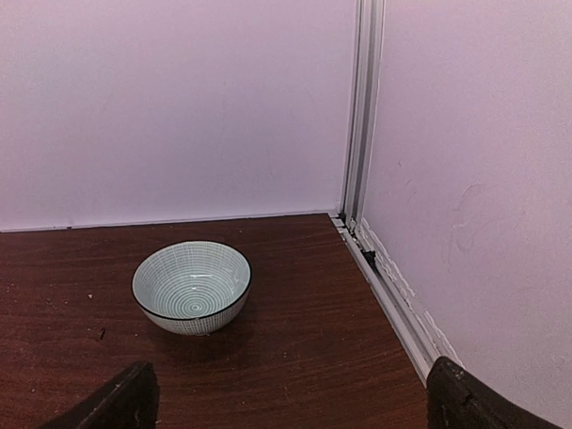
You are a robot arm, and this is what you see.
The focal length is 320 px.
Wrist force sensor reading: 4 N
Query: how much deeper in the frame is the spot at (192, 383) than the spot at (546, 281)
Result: 5.6 centimeters
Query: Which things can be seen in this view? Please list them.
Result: Bowl, dark wooden surface, pale wall panels, metal framing, gripper fingers
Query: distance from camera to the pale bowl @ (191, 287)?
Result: 31.0 centimeters
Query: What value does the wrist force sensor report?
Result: The wrist force sensor reports 4 N.
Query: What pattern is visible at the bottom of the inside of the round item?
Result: Concentric rings
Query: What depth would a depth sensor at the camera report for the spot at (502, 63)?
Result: 20.5 centimeters
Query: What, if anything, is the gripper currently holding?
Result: Nothing
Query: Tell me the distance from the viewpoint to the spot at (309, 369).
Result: 26.2 centimeters
